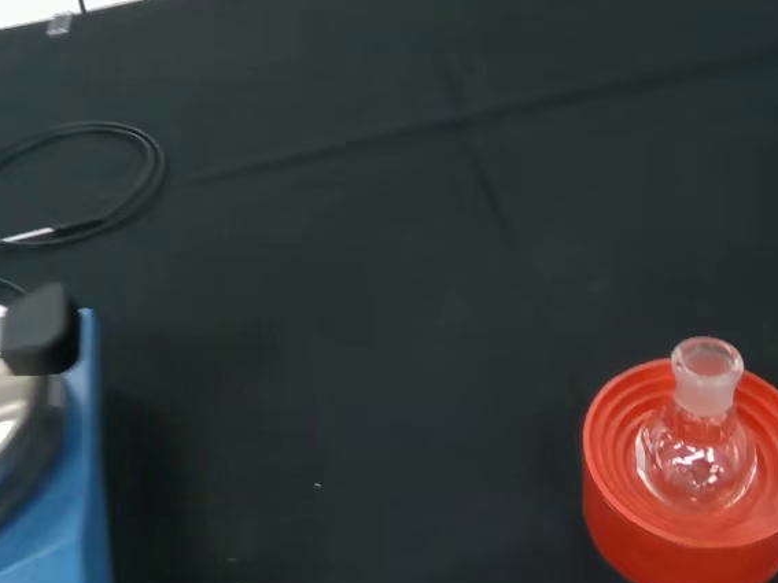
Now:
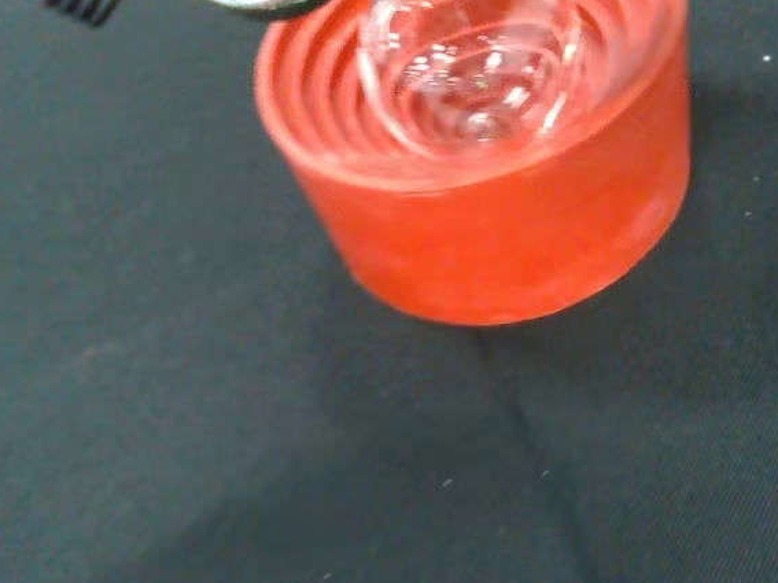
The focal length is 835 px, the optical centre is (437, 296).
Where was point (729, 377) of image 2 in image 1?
out of view
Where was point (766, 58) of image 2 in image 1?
out of view
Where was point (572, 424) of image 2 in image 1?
out of view
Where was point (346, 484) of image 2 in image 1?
out of view
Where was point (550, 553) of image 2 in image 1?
out of view
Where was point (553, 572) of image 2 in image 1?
out of view
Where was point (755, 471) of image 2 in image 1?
out of view
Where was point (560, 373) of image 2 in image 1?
out of view
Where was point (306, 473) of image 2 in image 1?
out of view
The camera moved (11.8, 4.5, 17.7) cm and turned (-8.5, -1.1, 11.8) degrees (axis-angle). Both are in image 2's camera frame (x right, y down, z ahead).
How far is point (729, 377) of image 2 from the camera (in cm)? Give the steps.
Same point in image 1: out of view, so can't triangulate
Estimated depth ≈ 17.6 cm
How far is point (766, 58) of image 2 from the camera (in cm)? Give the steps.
Same point in image 1: out of view, so can't triangulate
Estimated depth ≈ 22.3 cm
